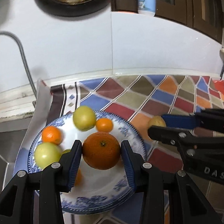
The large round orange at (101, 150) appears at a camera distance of 4.3 inches.
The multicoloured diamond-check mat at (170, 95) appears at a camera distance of 14.4 inches.
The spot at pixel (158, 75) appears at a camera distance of 15.3 inches.
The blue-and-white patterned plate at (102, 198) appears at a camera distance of 5.4 inches.
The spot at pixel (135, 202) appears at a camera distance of 5.5 inches.
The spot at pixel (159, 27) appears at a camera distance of 11.7 inches.
